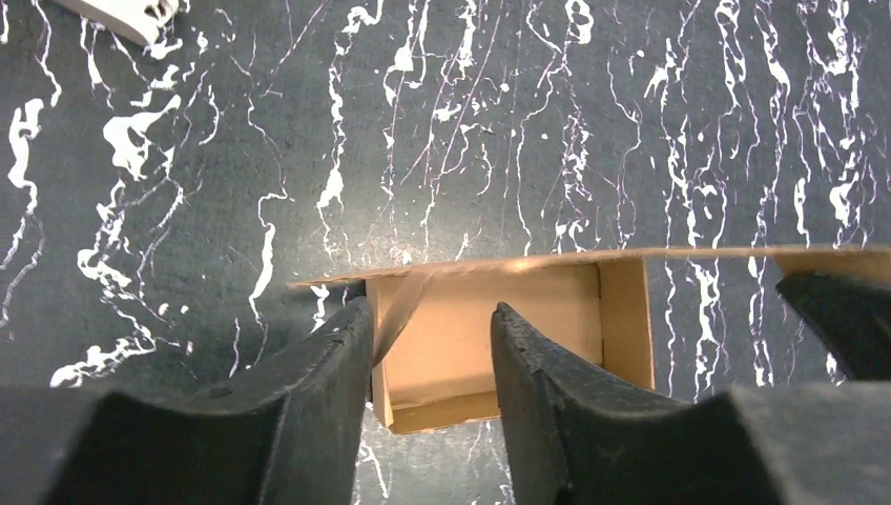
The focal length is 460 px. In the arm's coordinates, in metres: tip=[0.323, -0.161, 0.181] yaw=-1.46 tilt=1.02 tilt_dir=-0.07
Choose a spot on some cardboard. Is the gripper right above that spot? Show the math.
Cardboard: pixel (577, 291)
Spot straight below the gripper: (362, 310)
Gap right in the picture ≈ 0.164 m
Gap up in the picture ≈ 0.015 m
Picture right, in the arm's axes = (cos(yaw), sin(yaw)) = (cos(-1.46), sin(-1.46)) = (0.111, -0.994)
Picture up, in the arm's axes = (-sin(yaw), cos(yaw)) = (0.994, 0.111)
Move = gap right × picture right + gap up × picture up = 0.164 × (0.111, -0.994) + 0.015 × (0.994, 0.111) = (0.033, -0.161) m
New position = tip + move = (0.323, -0.161) + (0.033, -0.161) = (0.356, -0.322) m
Distance to move = √(0.033² + (-0.161)²) = 0.164 m
Lined up (within 0.02 m)? 0.164 ≥ 0.02, so no
